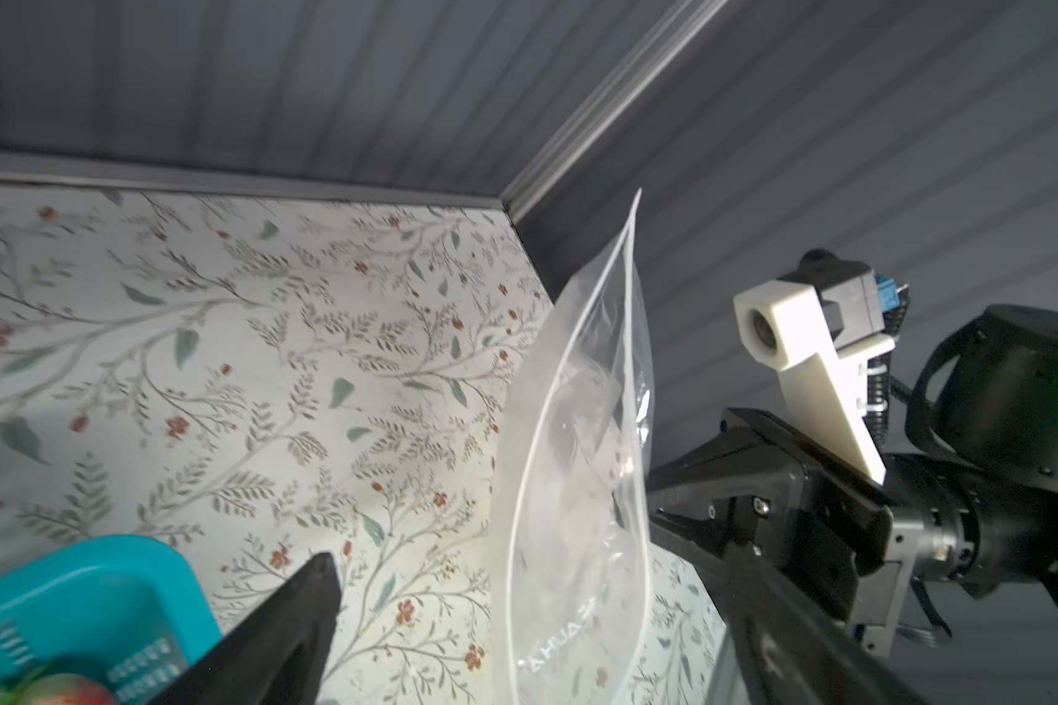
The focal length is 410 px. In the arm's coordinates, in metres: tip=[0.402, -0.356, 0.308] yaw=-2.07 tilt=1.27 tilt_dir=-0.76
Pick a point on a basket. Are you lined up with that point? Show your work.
Basket: at (103, 606)
Spot straight below the gripper: (236, 669)
Offset right in the image ~ -0.076 m
Offset up in the image ~ 0.014 m
Image right, in the arm's axes = (cos(yaw), sin(yaw)) = (cos(-2.07), sin(-2.07)) = (-0.479, -0.878)
Image up, in the arm's axes = (-sin(yaw), cos(yaw)) = (0.878, -0.479)
Move = offset right * image right + offset up * image up = -0.076 * (-0.479, -0.878) + 0.014 * (0.878, -0.479) = (0.049, 0.060) m
Goal = tip + move = (0.402, -0.356) + (0.049, 0.060) = (0.451, -0.296) m
Length of the move = sqrt(0.049**2 + 0.060**2) = 0.077 m
Lined up (within 0.02 m)? 0.077 >= 0.02, so no
